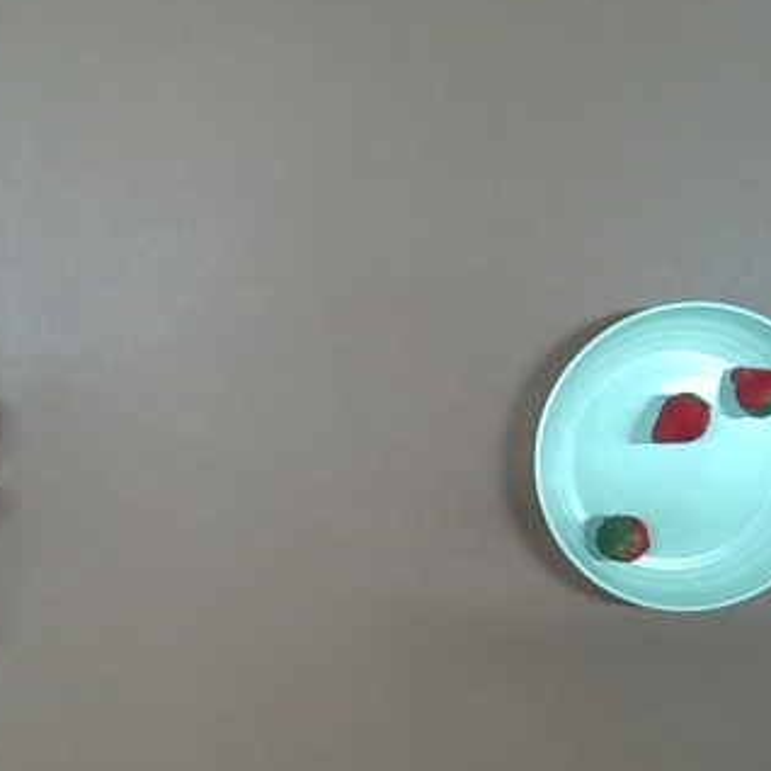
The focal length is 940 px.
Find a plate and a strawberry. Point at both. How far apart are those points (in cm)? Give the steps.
Plate: at (735, 505), depth ≈ 61.8 cm
Strawberry: at (687, 410), depth ≈ 58.8 cm
Difference across the image ≈ 7.5 cm
Depth difference = 61.8 - 58.8 = 3.0 cm
Distance = √(difference across the image² + depth difference²) = √(7.5² + 3.0²) = 8.1 cm
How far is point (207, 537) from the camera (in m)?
0.639
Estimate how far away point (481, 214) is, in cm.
60.9
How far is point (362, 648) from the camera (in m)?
0.643
